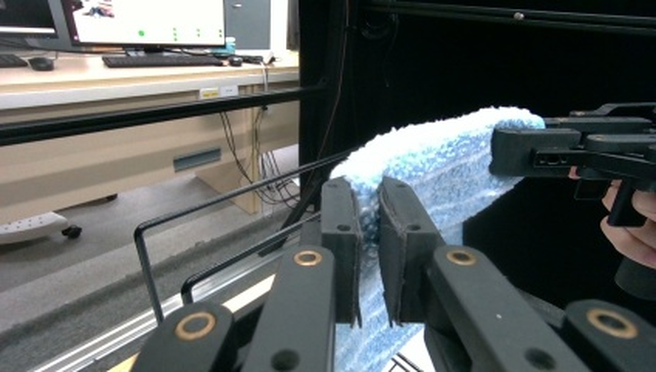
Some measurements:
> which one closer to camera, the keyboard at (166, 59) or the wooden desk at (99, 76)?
The nearer one is the wooden desk.
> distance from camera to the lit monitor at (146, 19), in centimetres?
Estimated at 137.7 centimetres.
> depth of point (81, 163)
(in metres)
Estimated at 1.122 metres.
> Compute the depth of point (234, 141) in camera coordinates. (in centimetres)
Somewhere near 153.2 centimetres.
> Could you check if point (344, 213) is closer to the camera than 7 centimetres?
No
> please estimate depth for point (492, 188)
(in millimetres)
It's roughly 180 millimetres from the lens.
